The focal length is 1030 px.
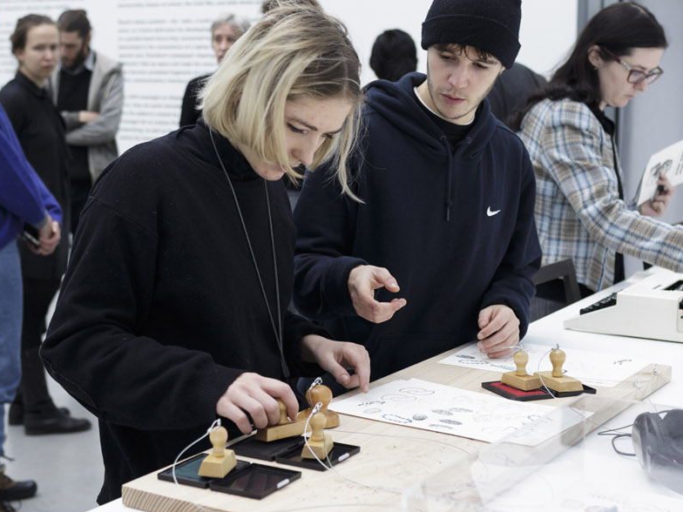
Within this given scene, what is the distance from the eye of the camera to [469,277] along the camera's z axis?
2.11 metres

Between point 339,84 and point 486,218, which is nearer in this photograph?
point 339,84

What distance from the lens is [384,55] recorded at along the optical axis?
3652 millimetres

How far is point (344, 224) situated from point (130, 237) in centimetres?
65

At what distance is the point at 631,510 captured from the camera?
1115 millimetres

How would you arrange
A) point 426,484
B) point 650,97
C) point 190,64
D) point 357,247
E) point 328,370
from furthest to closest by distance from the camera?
point 190,64
point 650,97
point 357,247
point 328,370
point 426,484

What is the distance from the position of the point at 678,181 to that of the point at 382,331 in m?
1.28

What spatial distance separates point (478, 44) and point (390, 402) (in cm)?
71

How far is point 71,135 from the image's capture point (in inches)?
193

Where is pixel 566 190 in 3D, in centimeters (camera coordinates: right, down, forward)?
(58, -17, 266)

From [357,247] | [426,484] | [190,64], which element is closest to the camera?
[426,484]

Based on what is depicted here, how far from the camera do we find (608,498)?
3.72 ft

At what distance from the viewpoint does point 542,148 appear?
268cm

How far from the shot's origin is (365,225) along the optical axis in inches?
80.5

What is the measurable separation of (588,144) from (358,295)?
3.74ft

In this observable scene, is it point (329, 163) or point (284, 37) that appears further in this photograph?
point (329, 163)

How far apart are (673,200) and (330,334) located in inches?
131

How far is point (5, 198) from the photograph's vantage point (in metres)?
2.81

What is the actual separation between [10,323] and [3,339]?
0.17ft

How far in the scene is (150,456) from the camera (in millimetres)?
1604

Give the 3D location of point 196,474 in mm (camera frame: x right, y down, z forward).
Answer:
(-183, 276, 1302)

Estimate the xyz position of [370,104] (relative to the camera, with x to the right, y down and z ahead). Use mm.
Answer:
(60, -311, 2122)

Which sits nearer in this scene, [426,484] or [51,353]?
[426,484]
